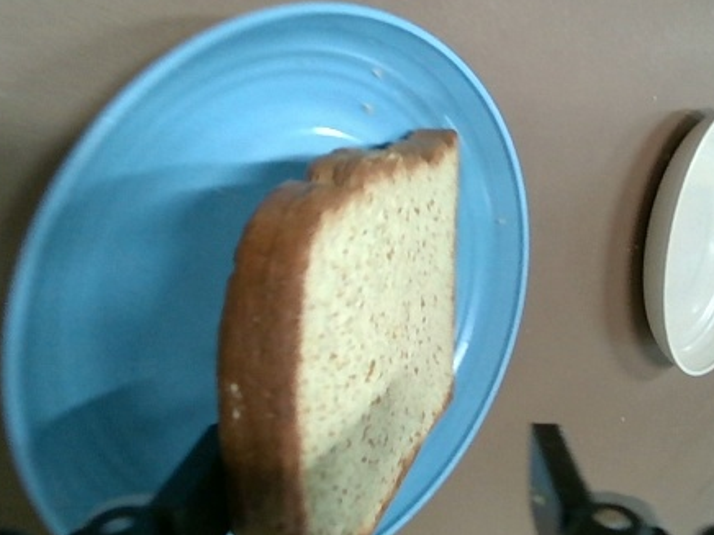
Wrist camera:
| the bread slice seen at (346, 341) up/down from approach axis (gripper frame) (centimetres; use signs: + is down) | -3.6 |
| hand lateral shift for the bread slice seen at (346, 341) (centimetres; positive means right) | -0.7 |
